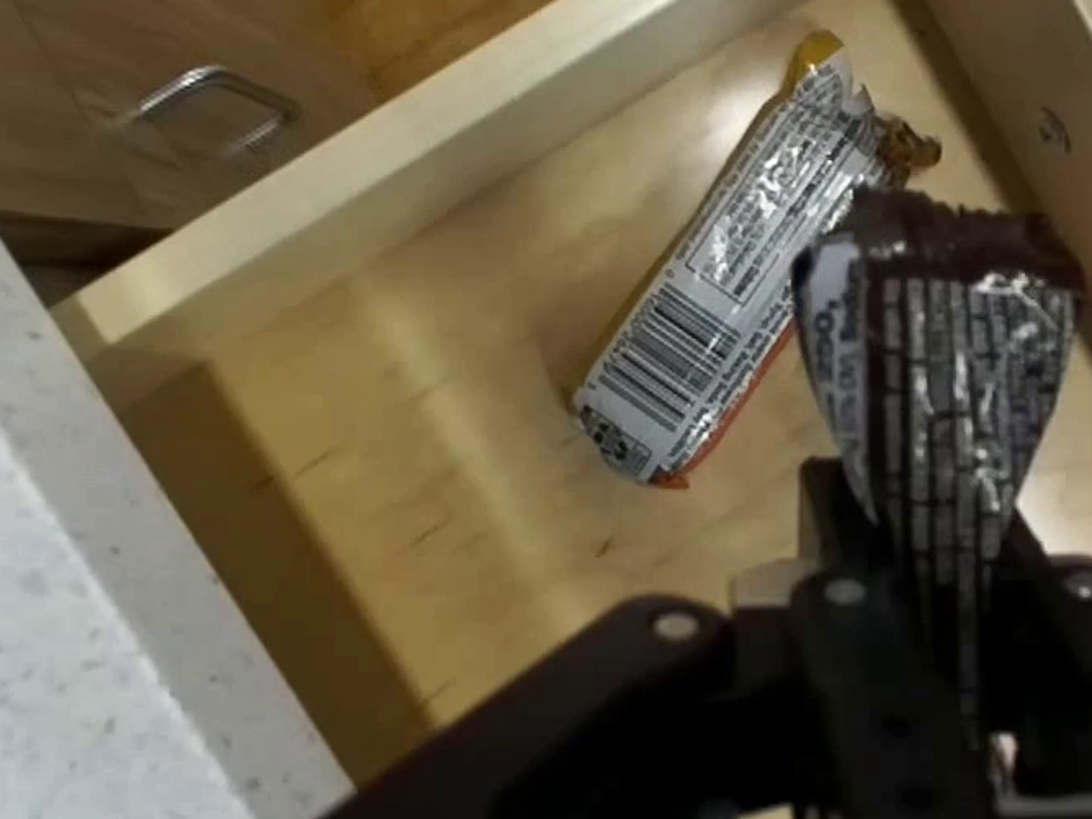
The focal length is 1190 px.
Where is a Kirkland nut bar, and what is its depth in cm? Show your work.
Pixel: (705, 327)
Endpoints: (598, 444), (870, 100)
Apparent size = √((870 - 598)² + (444 - 100)²) = 439 px
Physical size ≈ 11.7 cm
Distance = focal length · physical size / apparent size = 1190 · 11.7 / 439 = 31.7 cm
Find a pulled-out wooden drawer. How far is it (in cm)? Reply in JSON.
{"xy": [334, 347], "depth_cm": 33.9}
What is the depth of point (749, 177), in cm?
30.8
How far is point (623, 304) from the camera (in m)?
0.325
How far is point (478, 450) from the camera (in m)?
0.341
